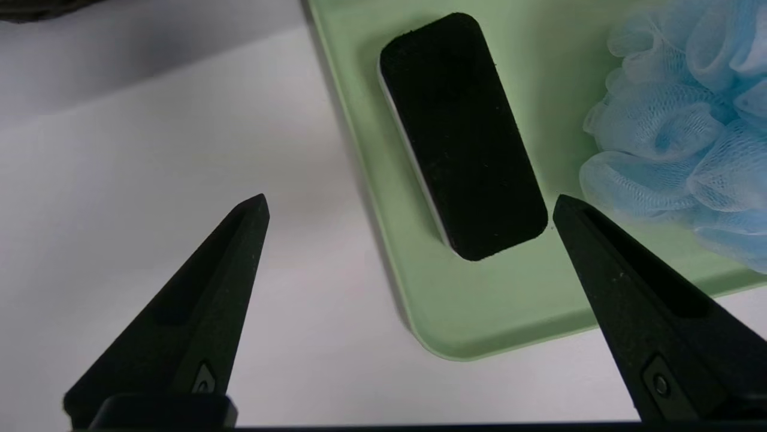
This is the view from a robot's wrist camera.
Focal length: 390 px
estimated 3D distance, the black-faced white-rimmed slab at (461, 131) to the green tray at (479, 312)	119 mm.
